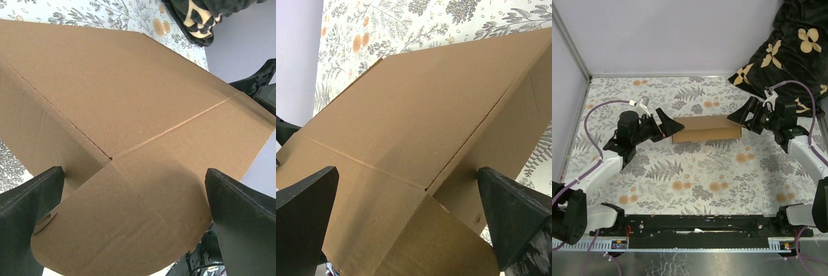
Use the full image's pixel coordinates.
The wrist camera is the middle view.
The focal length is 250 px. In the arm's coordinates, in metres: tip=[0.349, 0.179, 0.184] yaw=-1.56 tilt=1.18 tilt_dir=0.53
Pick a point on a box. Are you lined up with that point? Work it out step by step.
Box: pixel (433, 115)
Where the gripper would land, going straight down: (408, 171)
Offset right in the image ≈ -0.015 m (measured in the arm's xy plane; from this camera angle, the point appears right of the landing spot)
Offset up in the image ≈ 0.039 m
Image right, in the arm's axes = (cos(yaw), sin(yaw)) = (cos(-1.56), sin(-1.56)) = (0.011, -1.000)
Image up, in the arm's axes = (-sin(yaw), cos(yaw)) = (1.000, 0.011)
Move = offset right × image right + offset up × image up = -0.015 × (0.011, -1.000) + 0.039 × (1.000, 0.011) = (0.039, 0.015) m
Goal = tip + move = (0.349, 0.179) + (0.039, 0.015) = (0.388, 0.194) m
Distance to move = √(0.039² + 0.015²) = 0.042 m
Lined up (within 0.02 m)? 0.042 ≥ 0.02, so no
